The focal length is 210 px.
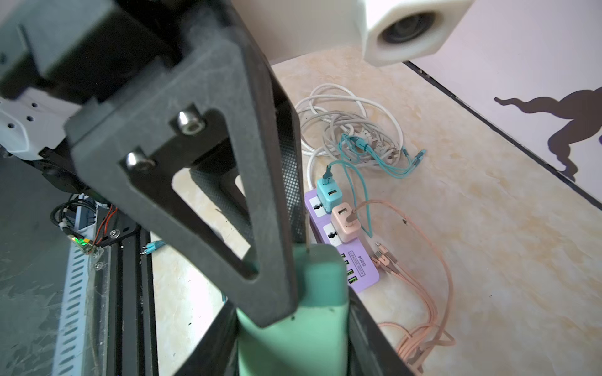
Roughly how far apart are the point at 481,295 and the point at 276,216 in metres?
0.381

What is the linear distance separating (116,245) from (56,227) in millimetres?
140

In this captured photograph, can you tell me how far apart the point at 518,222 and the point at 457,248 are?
0.384ft

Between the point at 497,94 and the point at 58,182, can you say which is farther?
the point at 497,94

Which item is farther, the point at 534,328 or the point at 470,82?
the point at 470,82

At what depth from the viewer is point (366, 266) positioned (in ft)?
0.968

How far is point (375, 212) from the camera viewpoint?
369 millimetres

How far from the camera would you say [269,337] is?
2.92 inches

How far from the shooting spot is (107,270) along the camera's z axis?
34.5 cm

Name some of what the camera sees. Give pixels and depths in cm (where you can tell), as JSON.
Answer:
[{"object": "purple strip", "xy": [361, 266], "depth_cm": 29.5}, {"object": "pink charger", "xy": [345, 221], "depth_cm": 28.3}, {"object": "white cord", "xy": [355, 98]}, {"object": "teal charger", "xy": [328, 193], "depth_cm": 31.1}]

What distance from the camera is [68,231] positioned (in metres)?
0.375

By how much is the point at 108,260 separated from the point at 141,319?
0.376 ft

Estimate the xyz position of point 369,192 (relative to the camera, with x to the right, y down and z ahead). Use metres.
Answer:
(0.143, 0.025, 0.390)

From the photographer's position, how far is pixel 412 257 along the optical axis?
32.6 centimetres

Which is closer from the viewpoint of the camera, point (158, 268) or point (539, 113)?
point (158, 268)

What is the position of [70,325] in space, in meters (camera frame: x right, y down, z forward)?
(-0.323, 0.202, 0.308)

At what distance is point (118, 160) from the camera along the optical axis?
0.062m

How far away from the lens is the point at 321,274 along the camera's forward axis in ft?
0.246
